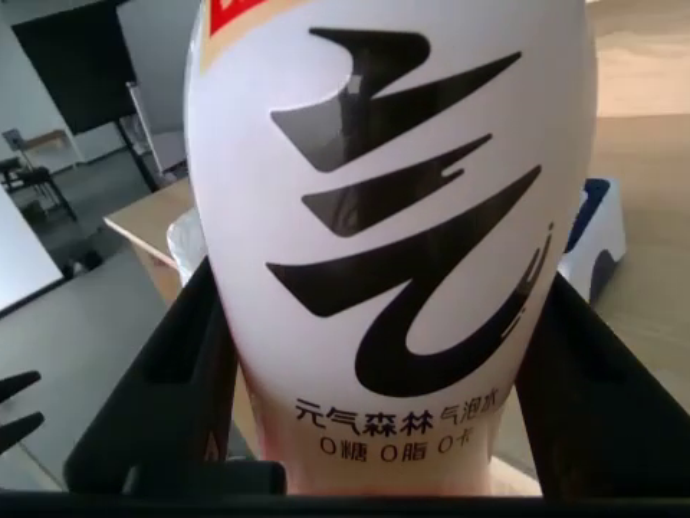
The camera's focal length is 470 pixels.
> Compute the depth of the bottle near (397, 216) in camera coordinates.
The depth of the bottle near (397, 216) is 6.5 cm.
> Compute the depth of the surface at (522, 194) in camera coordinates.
The depth of the surface at (522, 194) is 6.7 cm.
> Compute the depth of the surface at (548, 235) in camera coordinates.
The depth of the surface at (548, 235) is 7.4 cm.
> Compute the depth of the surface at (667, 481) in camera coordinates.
The depth of the surface at (667, 481) is 6.4 cm.
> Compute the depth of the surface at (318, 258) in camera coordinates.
The depth of the surface at (318, 258) is 6.9 cm.
